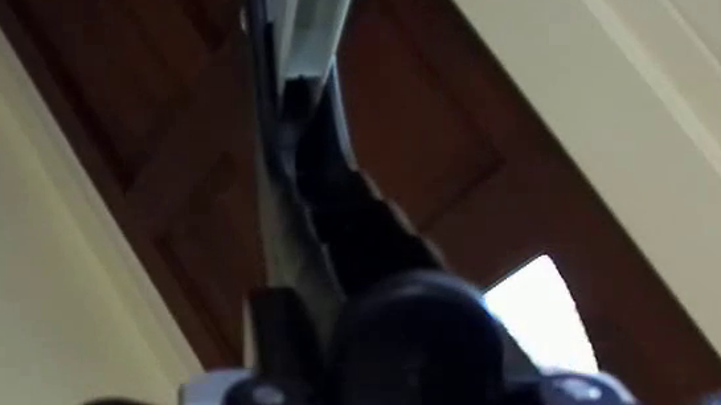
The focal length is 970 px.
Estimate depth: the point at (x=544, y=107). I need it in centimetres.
107.0 centimetres
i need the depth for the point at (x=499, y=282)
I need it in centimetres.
117.8 centimetres
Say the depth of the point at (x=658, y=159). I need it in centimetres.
100.4 centimetres
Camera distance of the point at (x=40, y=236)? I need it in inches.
67.6 inches
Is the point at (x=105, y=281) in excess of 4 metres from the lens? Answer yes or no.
no
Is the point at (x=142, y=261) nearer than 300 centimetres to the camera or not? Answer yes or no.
yes
